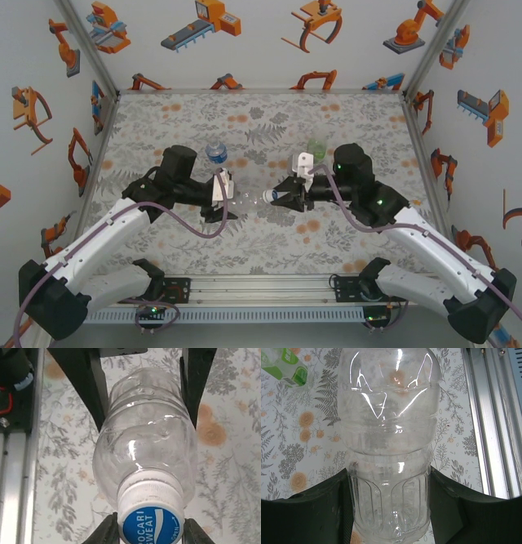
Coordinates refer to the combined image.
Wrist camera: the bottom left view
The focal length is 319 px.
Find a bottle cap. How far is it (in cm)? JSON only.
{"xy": [151, 525], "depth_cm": 13.6}
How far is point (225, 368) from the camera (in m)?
0.54
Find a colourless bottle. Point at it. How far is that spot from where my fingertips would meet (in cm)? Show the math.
Where the fingertips would meet: at (153, 524), depth ≈ 14.9 cm
Colourless bottle: at (143, 448), depth ≈ 15.8 cm
Ahead = object depth − fingertip depth = 15.8 − 14.9 = 0.9 cm
Right of the fingertips ≈ -0.5 cm
Down from the fingertips ≈ -3.6 cm
Distance = √(ahead² + right² + down²) = √(0.9² + (-0.5)² + (-3.6)²) = 3.7 cm
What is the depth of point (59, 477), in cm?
43.2
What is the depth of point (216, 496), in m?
0.44
